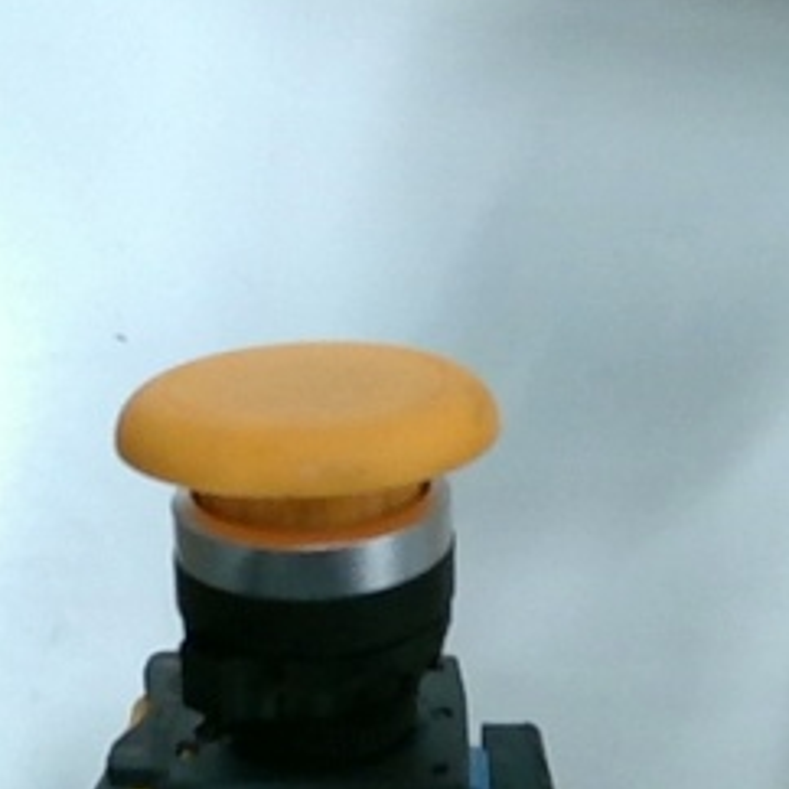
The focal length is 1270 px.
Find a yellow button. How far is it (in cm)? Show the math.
Pixel: (343, 425)
Edge pixels: (119, 435), (493, 435)
Apparent size = 493 - 119 = 374 px
Physical size ~ 3.7 cm
Distance from the camera = focal length * physical size / apparent size = 1270 * 3.7 / 374 = 12.6 cm
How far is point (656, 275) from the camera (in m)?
0.22
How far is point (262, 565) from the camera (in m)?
0.12
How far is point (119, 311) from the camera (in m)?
0.21
